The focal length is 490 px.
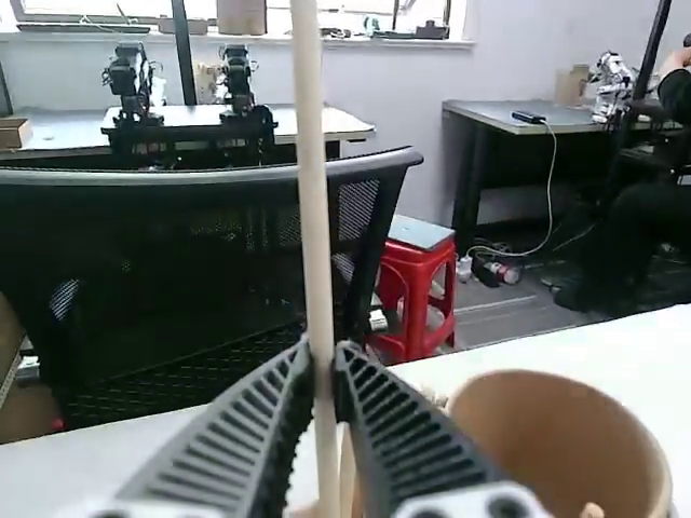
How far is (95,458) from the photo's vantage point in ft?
1.114

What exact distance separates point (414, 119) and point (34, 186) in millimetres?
1531

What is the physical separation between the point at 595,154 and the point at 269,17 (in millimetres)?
1183

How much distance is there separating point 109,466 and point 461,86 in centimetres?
170.9

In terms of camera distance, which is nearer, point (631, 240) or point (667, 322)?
point (667, 322)

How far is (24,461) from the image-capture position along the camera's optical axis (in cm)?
33.5

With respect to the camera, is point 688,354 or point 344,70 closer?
point 688,354

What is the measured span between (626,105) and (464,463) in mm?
1563

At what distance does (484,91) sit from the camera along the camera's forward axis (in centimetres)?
178.1

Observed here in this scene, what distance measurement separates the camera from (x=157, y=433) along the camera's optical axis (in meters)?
0.360

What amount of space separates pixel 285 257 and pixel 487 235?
149.4cm

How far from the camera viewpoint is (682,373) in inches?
16.88

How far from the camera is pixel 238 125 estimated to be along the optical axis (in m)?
0.952

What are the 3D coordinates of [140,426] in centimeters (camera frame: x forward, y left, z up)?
(36.4, 14.3, -12.8)

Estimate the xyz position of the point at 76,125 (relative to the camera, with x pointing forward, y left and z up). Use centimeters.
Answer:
(123.8, 64.9, 32.1)

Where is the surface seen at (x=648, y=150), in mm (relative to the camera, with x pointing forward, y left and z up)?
(1334, -850, 279)

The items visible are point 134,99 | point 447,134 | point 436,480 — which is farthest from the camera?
point 447,134

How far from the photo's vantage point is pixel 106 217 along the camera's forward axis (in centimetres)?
41.9

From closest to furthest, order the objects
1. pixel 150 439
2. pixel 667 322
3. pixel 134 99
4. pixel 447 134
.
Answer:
pixel 150 439 → pixel 667 322 → pixel 134 99 → pixel 447 134

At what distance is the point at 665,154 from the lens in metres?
1.301

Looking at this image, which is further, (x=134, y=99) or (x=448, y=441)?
(x=134, y=99)

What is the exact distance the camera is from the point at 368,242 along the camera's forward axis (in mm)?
534

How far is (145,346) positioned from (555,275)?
146.6 centimetres
